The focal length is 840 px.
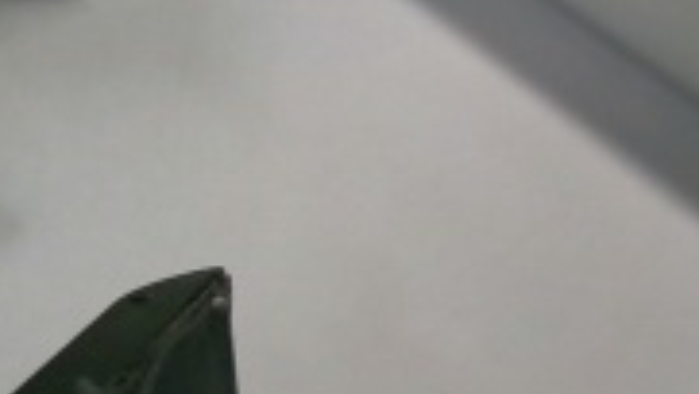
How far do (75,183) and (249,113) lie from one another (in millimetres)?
45

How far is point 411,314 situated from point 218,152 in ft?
0.223

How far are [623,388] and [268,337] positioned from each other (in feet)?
0.248

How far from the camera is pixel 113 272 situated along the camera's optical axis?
0.648 feet

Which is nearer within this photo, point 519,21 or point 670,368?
point 670,368

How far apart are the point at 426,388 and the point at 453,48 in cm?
10.1

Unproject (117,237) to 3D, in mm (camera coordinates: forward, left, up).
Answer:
(204, 52, -10)

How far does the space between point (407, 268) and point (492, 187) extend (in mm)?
30

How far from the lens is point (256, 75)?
232mm

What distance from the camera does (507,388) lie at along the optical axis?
0.548 ft

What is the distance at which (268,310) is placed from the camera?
7.33 inches

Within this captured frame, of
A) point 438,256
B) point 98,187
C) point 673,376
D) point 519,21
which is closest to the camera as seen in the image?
point 673,376

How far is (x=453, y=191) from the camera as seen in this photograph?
0.658 feet

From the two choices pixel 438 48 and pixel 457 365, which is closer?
pixel 457 365

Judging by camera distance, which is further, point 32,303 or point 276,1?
point 276,1

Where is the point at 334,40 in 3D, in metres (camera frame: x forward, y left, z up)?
(0.238, 0.003, 0.042)

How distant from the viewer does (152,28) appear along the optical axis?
0.248 m

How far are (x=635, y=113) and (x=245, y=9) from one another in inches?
4.46

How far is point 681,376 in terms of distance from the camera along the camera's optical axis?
0.535 feet

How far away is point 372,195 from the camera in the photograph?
0.202 m

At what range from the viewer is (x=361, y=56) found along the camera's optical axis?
233 millimetres

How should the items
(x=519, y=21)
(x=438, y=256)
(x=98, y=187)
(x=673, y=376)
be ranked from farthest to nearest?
1. (x=519, y=21)
2. (x=98, y=187)
3. (x=438, y=256)
4. (x=673, y=376)

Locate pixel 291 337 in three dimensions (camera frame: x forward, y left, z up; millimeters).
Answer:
(181, 12, -30)
